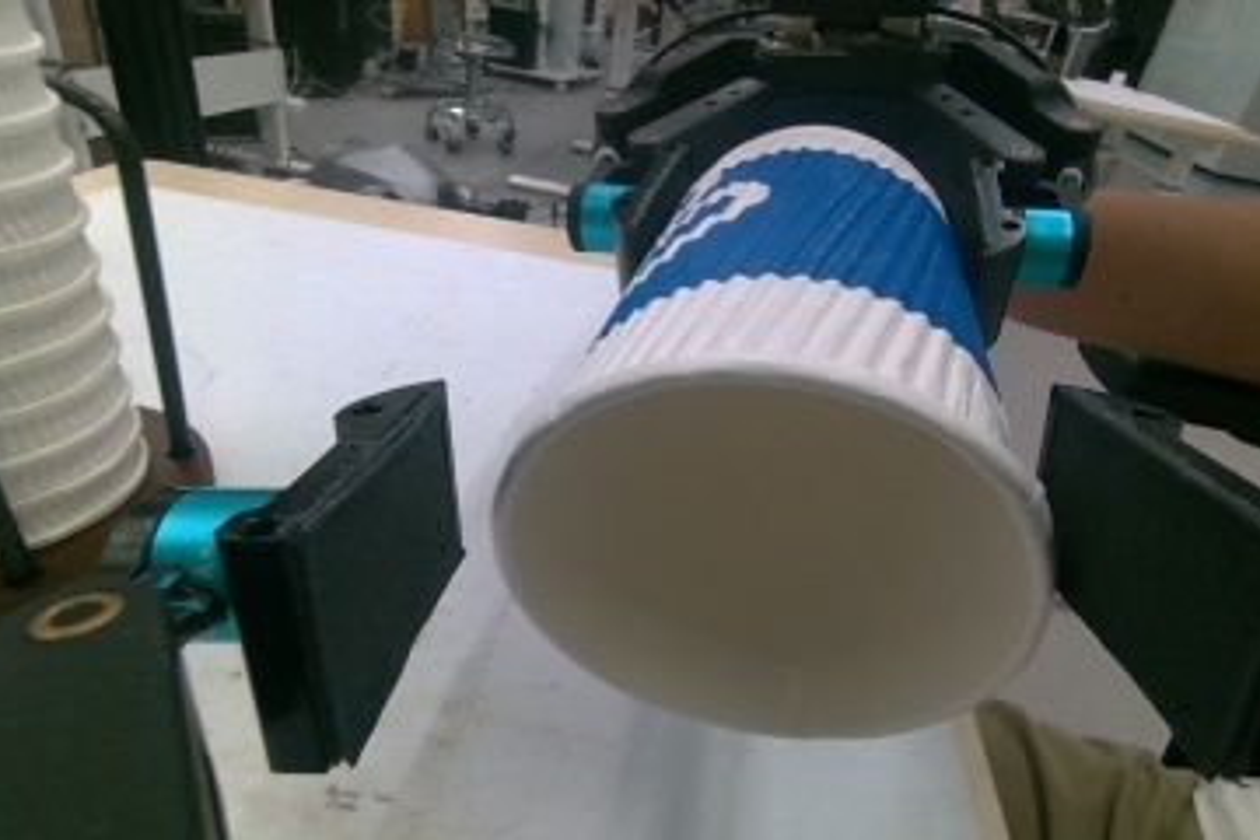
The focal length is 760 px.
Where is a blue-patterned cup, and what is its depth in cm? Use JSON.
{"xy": [771, 502], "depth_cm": 9.7}
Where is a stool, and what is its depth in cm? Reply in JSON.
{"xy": [460, 113], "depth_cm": 318.7}
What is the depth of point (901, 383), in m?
0.09
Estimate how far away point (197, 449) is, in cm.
27.1
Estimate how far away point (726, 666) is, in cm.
11.2
